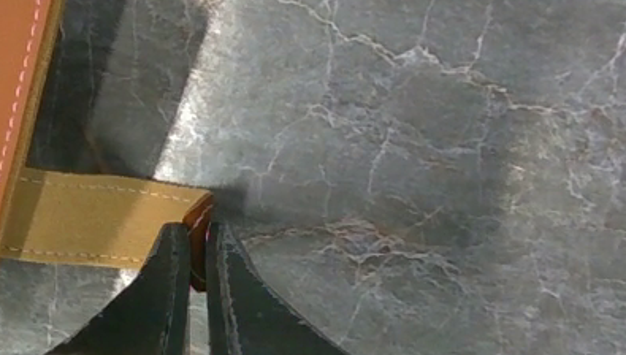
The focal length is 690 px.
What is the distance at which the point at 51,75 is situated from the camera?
15.9cm

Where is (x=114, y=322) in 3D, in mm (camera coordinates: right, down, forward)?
(-26, 19, 87)

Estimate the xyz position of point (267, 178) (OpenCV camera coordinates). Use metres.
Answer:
(-0.011, 0.000, 0.155)

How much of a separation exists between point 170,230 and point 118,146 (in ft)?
0.118

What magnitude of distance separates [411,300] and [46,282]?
0.295 ft

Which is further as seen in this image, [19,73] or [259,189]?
[259,189]

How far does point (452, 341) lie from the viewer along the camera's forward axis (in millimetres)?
154

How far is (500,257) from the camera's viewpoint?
0.149 m

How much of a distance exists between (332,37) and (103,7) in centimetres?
5.4

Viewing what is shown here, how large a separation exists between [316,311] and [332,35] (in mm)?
61

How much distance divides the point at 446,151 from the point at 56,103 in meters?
0.091

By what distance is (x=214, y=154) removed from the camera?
6.13 inches

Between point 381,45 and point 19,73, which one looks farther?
point 381,45

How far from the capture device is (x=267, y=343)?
3.28 inches

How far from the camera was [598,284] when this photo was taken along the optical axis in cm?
14.7

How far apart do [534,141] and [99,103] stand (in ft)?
0.316

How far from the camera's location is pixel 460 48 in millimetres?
144

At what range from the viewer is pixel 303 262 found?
0.156 metres

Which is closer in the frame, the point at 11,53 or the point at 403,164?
the point at 11,53

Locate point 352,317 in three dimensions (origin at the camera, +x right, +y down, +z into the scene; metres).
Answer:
(0.008, 0.031, 0.156)

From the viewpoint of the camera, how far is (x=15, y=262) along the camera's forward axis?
169 mm
